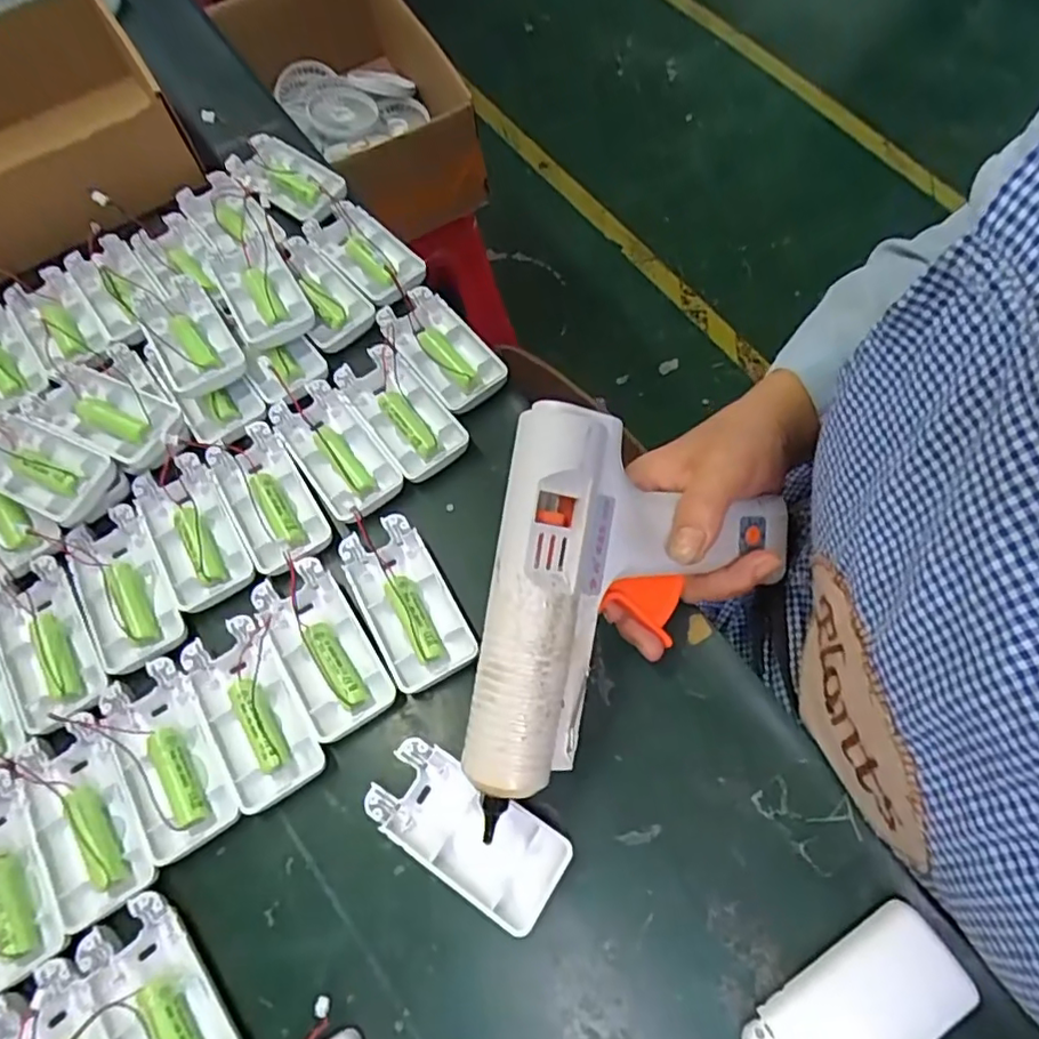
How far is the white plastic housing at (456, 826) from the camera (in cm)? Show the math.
Edge pixels: (371, 784), (544, 908)
Physical span ≈ 10.1 cm
Span in pixels = √((544 − 371)² + (908 − 784)²) = 213 px
Focal length ≈ 670 px
Distance from the camera = focal length × physical span / span in pixels = 670 × 10.1 / 213 = 31.8 cm
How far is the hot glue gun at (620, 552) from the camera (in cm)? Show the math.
Edge pixels: (575, 403), (506, 801)
Physical span ≈ 19.8 cm
Span in pixels = √((575 − 506)² + (801 − 403)²) = 404 px
Distance from the camera = focal length × physical span / span in pixels = 670 × 19.8 / 404 = 32.8 cm
